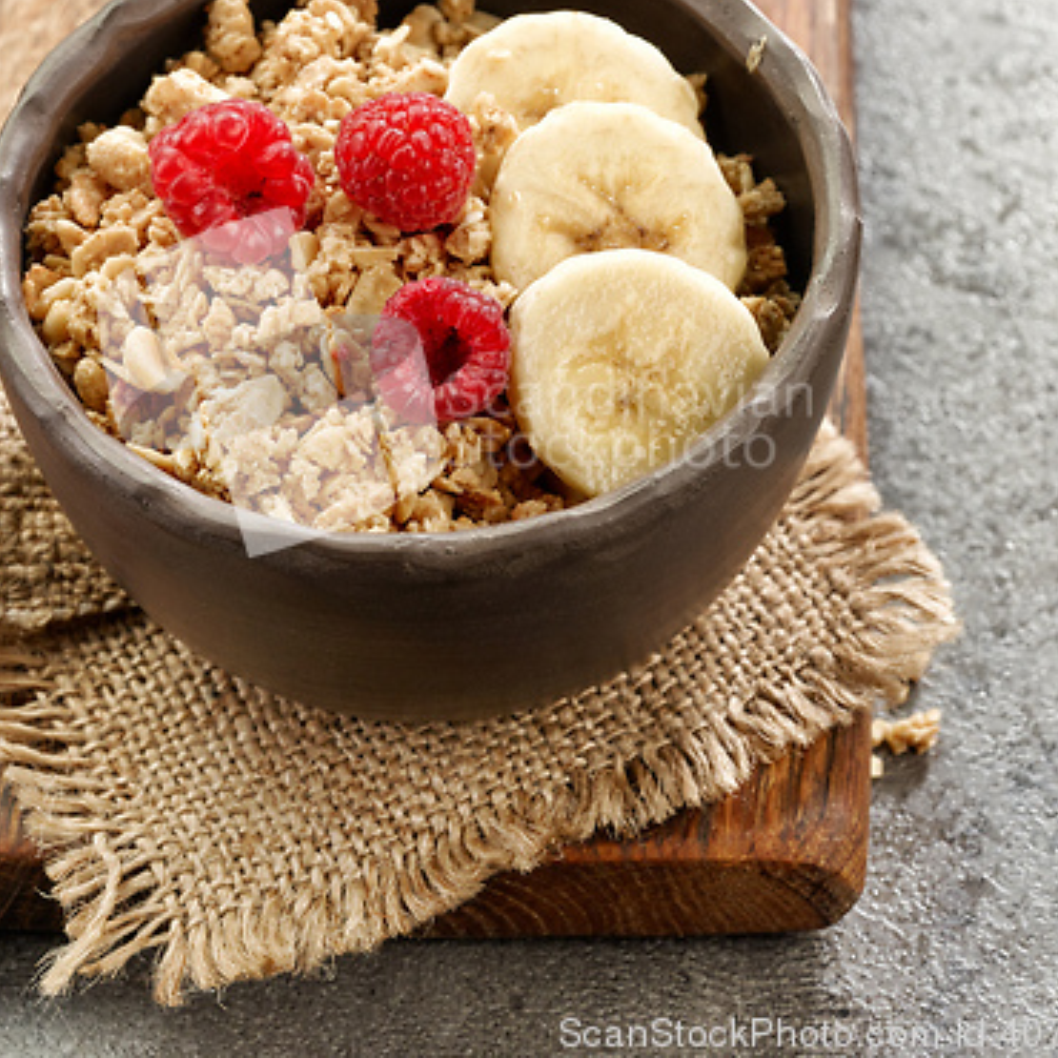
How broad is the raspberry near (233, 178)?
Approx. 0.02 m.
i wonder if the banana slice near (567, 70) is wider than 0.049 m
Write 1 for yes and 0 for no.
0
I want to know how far the raspberry near (233, 178) is from the camera.
Approx. 0.39 m.
